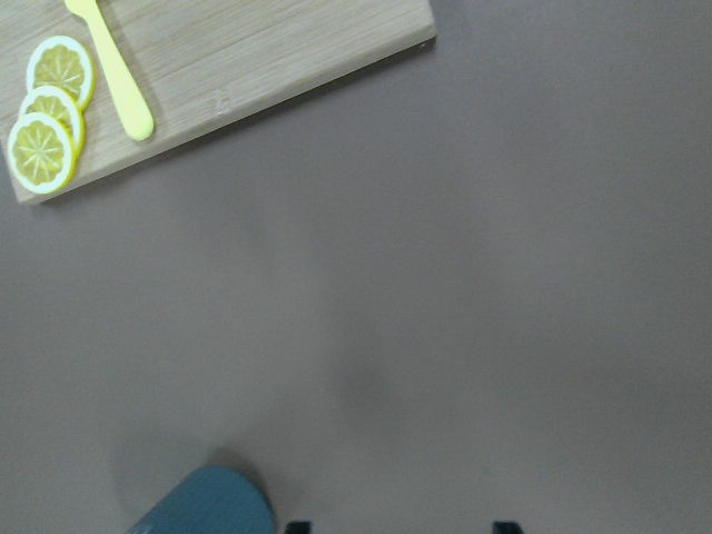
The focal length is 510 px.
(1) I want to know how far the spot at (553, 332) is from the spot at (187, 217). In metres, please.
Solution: approx 0.262 m
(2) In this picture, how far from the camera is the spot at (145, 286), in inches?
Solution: 15.3 in.
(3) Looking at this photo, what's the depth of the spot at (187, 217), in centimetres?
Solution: Maybe 37.5 cm.
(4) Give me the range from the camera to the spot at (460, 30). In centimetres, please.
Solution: The depth is 31.5 cm.
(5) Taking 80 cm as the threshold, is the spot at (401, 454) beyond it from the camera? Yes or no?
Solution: No.
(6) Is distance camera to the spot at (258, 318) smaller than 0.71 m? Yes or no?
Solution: Yes.
